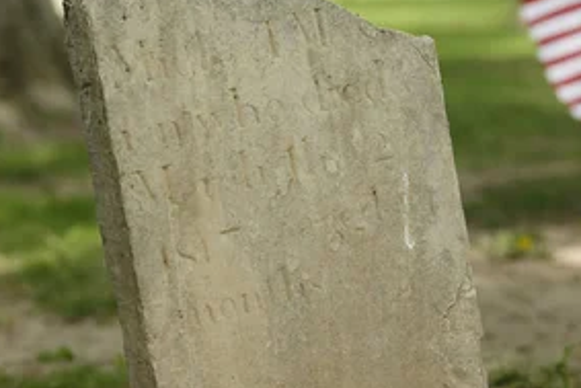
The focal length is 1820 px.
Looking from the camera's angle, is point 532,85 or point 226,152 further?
point 532,85

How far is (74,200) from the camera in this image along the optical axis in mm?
9388

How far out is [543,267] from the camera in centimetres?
771

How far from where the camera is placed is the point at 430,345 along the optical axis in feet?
13.3

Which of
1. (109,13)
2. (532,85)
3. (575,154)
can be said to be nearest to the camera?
(109,13)

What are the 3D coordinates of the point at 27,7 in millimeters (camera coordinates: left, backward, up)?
(1716, -12081, 1220)

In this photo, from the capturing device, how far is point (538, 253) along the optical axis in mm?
7938

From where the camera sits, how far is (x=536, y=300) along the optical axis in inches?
279

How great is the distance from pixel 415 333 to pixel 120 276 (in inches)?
27.3

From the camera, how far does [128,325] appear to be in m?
3.81

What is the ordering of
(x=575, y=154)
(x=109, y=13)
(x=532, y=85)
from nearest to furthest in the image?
(x=109, y=13)
(x=575, y=154)
(x=532, y=85)

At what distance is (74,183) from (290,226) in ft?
20.6

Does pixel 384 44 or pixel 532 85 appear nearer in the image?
pixel 384 44

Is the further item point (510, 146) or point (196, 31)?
point (510, 146)

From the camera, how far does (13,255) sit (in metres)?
8.22

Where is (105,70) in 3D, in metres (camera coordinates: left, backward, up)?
(0.37, -3.72, 0.25)

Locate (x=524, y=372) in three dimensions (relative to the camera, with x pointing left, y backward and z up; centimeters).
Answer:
(-75, -579, -57)

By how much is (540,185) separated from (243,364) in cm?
596

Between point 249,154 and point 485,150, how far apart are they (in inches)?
284

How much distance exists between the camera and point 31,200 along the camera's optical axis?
940 centimetres

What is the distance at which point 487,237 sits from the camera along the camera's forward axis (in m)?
8.31

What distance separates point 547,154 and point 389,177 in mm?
6971

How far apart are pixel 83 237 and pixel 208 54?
15.7 feet
